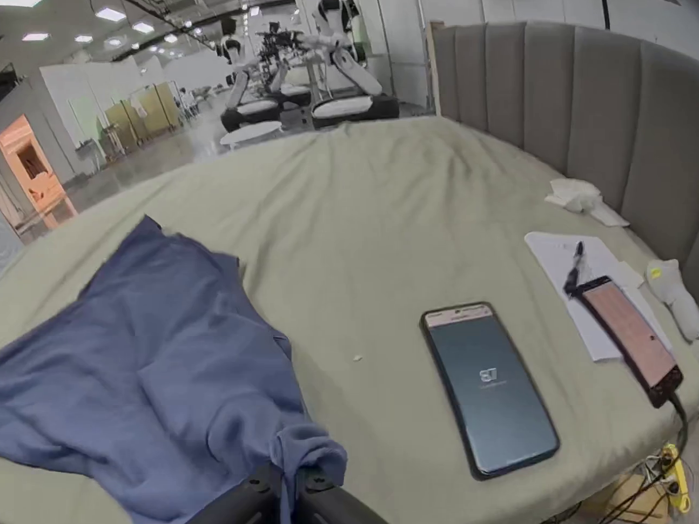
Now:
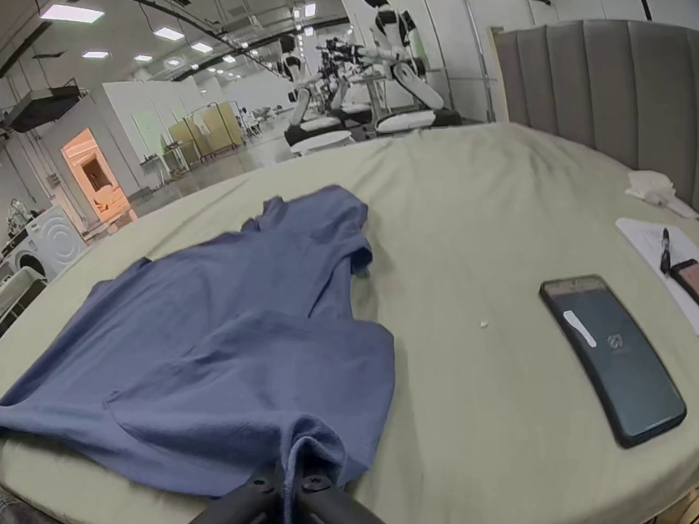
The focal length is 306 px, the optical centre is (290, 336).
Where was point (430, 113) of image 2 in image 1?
[367, 99]
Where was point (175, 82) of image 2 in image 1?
[115, 62]
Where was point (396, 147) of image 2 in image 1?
[320, 145]
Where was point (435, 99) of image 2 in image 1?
[373, 85]
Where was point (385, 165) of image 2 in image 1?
[303, 169]
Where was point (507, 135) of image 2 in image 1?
[433, 132]
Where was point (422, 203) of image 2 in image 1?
[329, 217]
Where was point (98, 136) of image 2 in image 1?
[33, 122]
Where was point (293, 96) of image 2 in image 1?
[230, 80]
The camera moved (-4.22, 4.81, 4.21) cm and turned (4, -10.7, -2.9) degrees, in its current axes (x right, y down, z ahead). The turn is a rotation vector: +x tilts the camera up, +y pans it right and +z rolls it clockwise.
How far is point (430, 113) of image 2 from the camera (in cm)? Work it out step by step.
In image 1: (367, 99)
Lens distortion: too large to triangulate
Depth ≈ 177.6 cm
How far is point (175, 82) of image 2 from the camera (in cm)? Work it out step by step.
In image 1: (115, 62)
Lens distortion: too large to triangulate
Depth ≈ 564.3 cm
